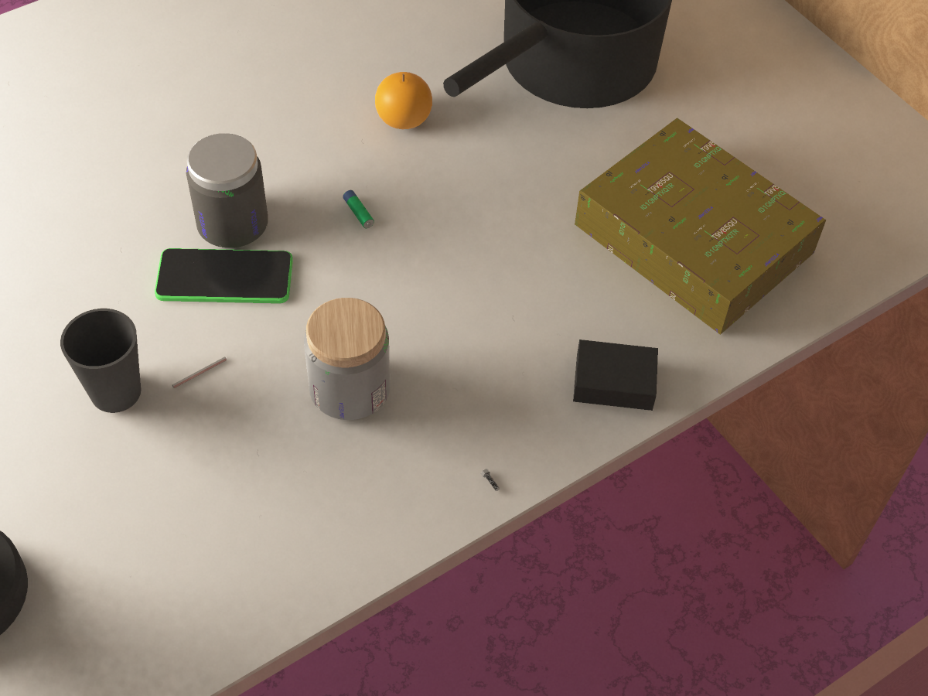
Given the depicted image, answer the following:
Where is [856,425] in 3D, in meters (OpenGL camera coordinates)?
(0.597, -0.118, -2.071)

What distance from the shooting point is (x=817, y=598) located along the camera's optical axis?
7.418 ft

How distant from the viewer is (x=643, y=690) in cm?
215.8

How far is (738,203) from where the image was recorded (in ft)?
4.878

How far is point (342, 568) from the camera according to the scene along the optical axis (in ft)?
4.199

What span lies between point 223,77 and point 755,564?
4.019 ft

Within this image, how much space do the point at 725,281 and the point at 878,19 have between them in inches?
18.04

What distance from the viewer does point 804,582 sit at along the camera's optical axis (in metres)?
2.277

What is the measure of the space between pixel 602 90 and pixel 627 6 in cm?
17.2

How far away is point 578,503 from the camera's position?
2.353 metres

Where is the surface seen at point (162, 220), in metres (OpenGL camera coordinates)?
(-0.338, 0.142, -1.524)

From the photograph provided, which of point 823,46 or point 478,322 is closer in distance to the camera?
point 478,322

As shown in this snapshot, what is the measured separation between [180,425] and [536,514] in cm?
36.7

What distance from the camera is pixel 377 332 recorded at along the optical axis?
1310 mm

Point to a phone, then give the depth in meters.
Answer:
(224, 275), 1.470 meters

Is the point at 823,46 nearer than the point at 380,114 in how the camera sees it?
No

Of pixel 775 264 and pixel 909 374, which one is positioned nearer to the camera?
pixel 775 264

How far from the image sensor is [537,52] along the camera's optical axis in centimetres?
160.1
